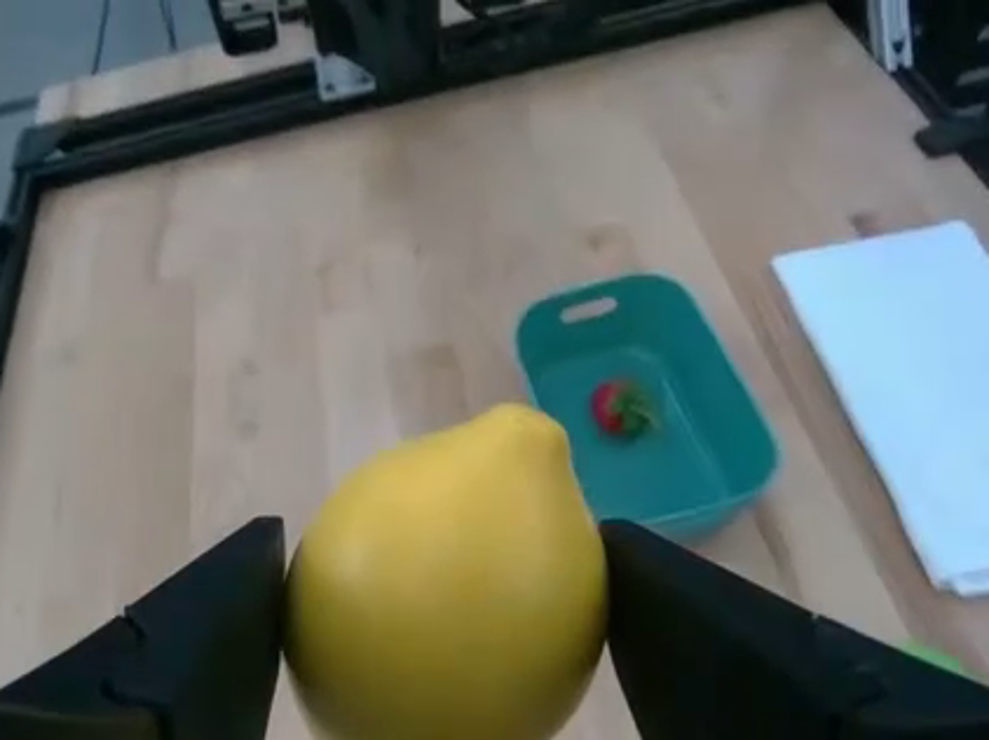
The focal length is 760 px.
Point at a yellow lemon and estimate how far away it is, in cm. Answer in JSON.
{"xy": [446, 603], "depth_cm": 8.4}
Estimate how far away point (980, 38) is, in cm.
68.3
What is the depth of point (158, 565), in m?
0.472
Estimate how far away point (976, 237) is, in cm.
48.7
